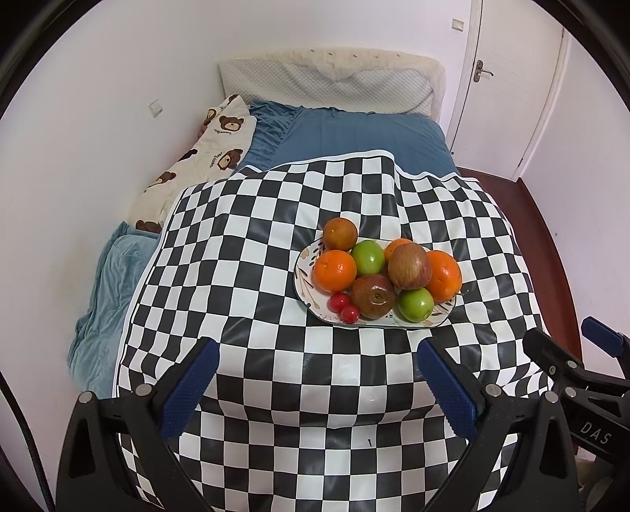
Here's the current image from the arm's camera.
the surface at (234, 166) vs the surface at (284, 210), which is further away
Of the surface at (234, 166) and the surface at (284, 210), the camera is farther from the surface at (234, 166).
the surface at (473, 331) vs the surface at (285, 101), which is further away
Of the surface at (473, 331) and the surface at (285, 101), the camera is farther from the surface at (285, 101).
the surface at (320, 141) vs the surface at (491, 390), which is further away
Of the surface at (320, 141) and the surface at (491, 390), the camera is farther from the surface at (320, 141).
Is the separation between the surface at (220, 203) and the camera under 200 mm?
no
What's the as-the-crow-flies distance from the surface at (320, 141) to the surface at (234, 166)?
The estimated distance from the surface at (234, 166) to the surface at (320, 141) is 502 mm.
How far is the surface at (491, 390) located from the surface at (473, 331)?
From the surface at (491, 390) to the surface at (473, 331) it is 332 mm.
